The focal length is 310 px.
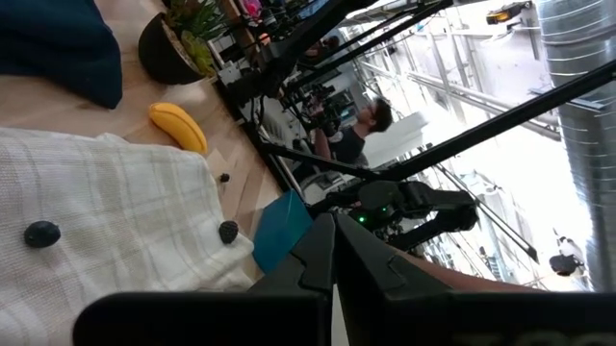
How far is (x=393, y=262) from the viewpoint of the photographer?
70 mm

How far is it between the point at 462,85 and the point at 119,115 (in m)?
4.341

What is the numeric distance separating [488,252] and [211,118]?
14.976 feet

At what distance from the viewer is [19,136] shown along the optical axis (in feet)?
0.614

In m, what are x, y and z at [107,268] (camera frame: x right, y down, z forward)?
(-0.140, 0.064, 0.214)

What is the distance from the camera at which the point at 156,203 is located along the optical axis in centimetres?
28.6

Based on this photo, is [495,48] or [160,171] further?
[495,48]

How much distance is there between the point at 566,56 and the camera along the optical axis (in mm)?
2089

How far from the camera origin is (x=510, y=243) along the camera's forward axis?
397.9cm

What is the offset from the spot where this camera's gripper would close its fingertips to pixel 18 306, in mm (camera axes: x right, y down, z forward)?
(-153, 45, 43)

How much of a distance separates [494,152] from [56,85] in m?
4.370

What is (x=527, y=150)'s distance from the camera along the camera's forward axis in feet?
10.922

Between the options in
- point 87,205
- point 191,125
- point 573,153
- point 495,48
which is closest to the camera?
point 87,205

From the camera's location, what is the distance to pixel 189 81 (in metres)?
0.473

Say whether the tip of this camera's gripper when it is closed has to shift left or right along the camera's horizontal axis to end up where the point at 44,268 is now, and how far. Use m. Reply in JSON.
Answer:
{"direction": "left", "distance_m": 0.157}

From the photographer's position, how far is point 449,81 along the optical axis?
13.226ft

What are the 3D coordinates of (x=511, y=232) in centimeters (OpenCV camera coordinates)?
(256.6, 71.1, 394.0)

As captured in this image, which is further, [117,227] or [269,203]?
[269,203]

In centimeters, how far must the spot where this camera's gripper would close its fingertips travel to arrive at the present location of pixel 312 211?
76.4

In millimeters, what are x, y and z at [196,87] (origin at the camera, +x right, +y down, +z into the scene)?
(-220, -172, 604)

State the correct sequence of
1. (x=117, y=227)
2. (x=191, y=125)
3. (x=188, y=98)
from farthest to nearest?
(x=188, y=98), (x=191, y=125), (x=117, y=227)

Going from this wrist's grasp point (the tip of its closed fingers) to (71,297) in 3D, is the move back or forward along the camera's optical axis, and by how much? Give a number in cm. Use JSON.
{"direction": "forward", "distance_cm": 6.7}

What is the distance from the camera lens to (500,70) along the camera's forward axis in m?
3.405

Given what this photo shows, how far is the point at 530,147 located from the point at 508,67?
2.903 ft

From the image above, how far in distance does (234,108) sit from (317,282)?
72.8cm

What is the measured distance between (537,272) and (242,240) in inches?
175.62

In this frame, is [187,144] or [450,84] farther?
[450,84]
